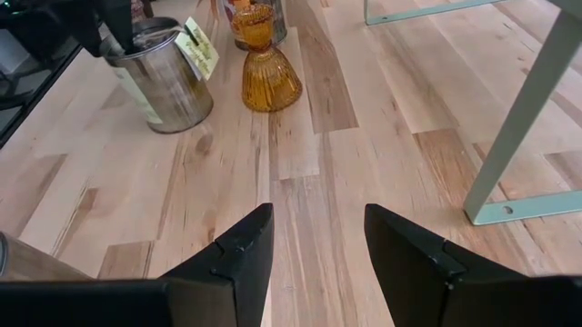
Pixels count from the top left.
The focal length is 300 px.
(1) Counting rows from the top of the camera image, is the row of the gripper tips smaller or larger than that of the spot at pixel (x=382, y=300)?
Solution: smaller
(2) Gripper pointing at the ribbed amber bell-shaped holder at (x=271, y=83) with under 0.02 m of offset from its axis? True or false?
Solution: false
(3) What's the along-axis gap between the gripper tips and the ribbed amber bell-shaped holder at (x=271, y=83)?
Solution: about 22.1 cm
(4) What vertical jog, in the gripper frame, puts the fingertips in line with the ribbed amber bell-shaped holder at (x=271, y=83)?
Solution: up: 2.8 cm
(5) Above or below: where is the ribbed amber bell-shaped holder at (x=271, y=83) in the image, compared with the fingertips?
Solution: above
